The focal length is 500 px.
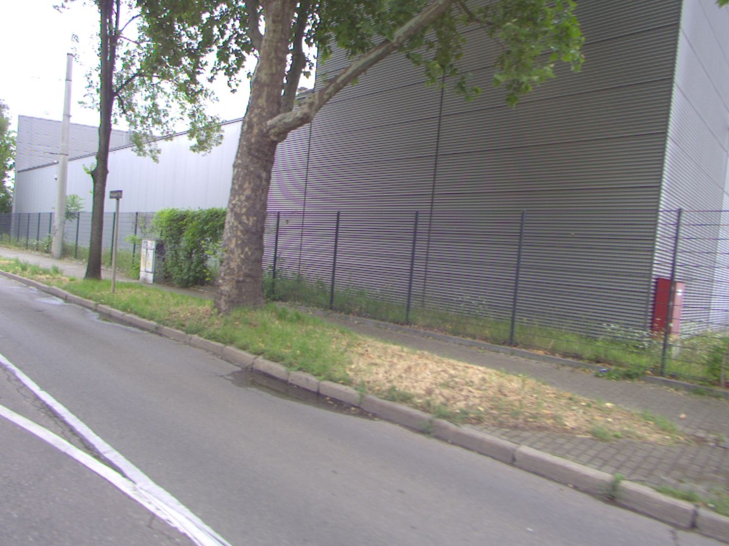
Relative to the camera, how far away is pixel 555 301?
12092 millimetres

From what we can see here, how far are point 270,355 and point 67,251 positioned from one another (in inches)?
1014

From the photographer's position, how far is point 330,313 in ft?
42.1

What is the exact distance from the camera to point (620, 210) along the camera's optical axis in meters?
11.3

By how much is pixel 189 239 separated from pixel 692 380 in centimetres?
1478

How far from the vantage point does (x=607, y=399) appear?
273 inches

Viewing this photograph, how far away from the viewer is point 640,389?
25.3 ft

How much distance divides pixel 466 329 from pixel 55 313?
9.01m

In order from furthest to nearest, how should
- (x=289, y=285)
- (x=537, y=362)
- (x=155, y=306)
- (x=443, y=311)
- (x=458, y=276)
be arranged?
(x=289, y=285)
(x=458, y=276)
(x=443, y=311)
(x=155, y=306)
(x=537, y=362)

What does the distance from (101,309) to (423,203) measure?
9.03 metres

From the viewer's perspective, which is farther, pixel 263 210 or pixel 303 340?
pixel 263 210

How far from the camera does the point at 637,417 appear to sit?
6.00 metres

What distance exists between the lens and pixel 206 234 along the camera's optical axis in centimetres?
1721

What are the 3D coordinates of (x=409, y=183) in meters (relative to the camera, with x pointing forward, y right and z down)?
(15.17, 1.34, -2.57)

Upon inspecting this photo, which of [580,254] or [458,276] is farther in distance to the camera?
[458,276]

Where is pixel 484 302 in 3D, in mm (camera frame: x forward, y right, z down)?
(12860, 3022, 733)

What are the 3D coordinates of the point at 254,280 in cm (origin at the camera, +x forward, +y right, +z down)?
(921, -205, 14)

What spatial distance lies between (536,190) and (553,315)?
2941 mm

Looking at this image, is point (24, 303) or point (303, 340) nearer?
point (303, 340)

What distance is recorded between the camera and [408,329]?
438 inches

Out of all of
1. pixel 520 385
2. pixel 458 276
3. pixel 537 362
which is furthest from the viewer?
pixel 458 276

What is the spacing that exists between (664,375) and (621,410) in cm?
251

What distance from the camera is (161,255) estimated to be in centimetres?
1865
